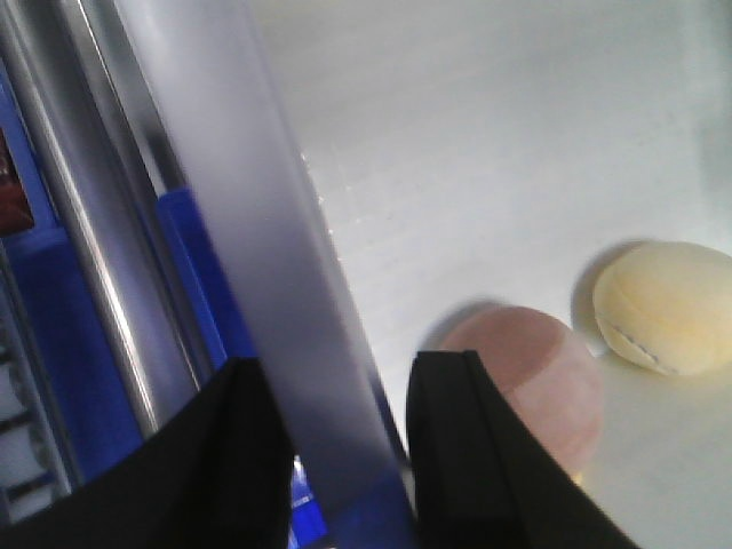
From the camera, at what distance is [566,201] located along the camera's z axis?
12.71 inches

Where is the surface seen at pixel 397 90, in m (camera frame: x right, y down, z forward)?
(0.022, -0.081, 0.289)

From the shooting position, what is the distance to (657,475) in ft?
0.81

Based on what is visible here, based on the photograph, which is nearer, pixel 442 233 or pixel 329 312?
pixel 329 312

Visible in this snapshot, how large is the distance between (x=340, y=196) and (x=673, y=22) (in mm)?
229

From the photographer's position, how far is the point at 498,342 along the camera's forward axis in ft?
0.84

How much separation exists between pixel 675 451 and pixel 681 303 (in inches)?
2.64

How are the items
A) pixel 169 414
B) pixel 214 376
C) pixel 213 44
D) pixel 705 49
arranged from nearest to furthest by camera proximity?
1. pixel 213 44
2. pixel 214 376
3. pixel 169 414
4. pixel 705 49

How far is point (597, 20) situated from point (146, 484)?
335 millimetres

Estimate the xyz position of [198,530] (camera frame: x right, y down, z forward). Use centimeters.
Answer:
(-2.0, 3.5, 7.2)

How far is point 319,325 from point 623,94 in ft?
1.04

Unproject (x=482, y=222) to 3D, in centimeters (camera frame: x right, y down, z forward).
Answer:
(7.0, -1.5, 30.7)

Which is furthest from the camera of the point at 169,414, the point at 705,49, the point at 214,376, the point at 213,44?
the point at 705,49

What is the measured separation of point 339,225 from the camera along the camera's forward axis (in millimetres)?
280

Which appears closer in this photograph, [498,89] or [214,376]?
[214,376]

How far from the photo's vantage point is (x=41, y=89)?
0.28 m

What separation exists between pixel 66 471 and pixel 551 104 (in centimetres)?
33.6

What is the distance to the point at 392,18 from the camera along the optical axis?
0.936ft

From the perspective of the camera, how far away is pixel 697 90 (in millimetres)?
347

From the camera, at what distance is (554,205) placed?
0.32 metres

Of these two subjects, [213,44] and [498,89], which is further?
[498,89]

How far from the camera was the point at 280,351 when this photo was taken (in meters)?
0.08
